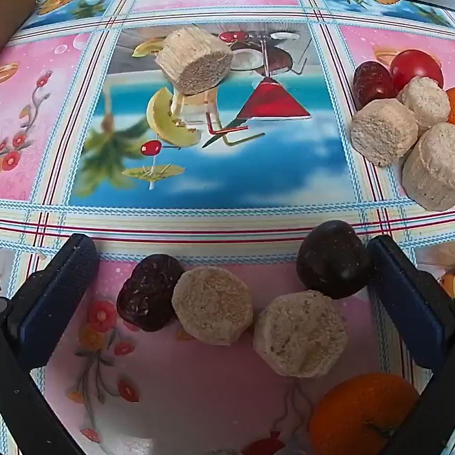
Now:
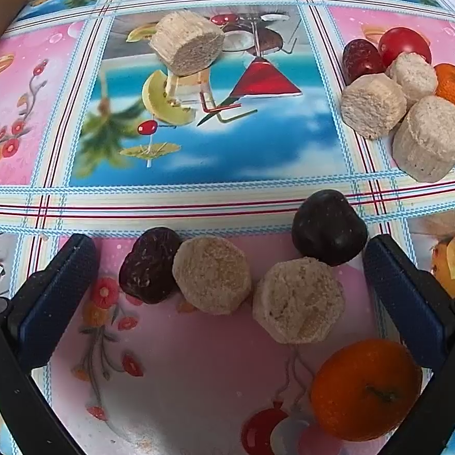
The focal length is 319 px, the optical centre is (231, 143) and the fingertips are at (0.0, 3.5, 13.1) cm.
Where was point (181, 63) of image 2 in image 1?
[187, 81]
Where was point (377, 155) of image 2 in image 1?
[386, 183]
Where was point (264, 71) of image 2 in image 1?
[272, 92]
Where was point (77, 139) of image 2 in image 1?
[78, 156]
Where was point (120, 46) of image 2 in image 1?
[126, 60]
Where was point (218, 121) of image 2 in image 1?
[224, 144]
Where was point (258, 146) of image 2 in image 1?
[265, 171]
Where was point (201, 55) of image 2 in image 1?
[208, 74]
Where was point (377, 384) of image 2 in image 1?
[376, 419]
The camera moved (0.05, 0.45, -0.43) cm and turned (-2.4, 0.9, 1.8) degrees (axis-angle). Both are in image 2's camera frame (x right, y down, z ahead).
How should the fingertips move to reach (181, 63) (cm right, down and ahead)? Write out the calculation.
Match in image 1: (187, 81)
Lens distortion: small
With the camera's turn undone = (187, 81) rotated by (2.4, -0.9, -1.8) degrees = (179, 68)
Disparity in y = 68 - 63 = 5 px, too small to triangulate
Estimated depth ~ 15.2 cm
Right of the camera = (x - centre x) * depth / focal length = (181 - 231) * 15.2 / 319 = -2.4 cm
Down from the camera = (y - centre y) * depth / focal length = (63 - 143) * 15.2 / 319 = -3.8 cm
Offset = (right, down, depth) - fingertips = (-2.4, -3.8, 15.2) - (0.0, 3.5, 13.1) = (-2.4, -7.3, 2.1) cm
Between the fingers? no
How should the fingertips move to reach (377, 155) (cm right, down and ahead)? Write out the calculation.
Match in image 1: (386, 183)
Lens distortion: too large to triangulate
Estimated depth ~ 13.6 cm
Right of the camera ~ 6.7 cm
Down from the camera ~ 0.6 cm
Offset = (right, down, depth) - fingertips = (6.7, 0.6, 13.6) - (0.0, 3.5, 13.1) = (6.7, -2.9, 0.5) cm
Between the fingers? no
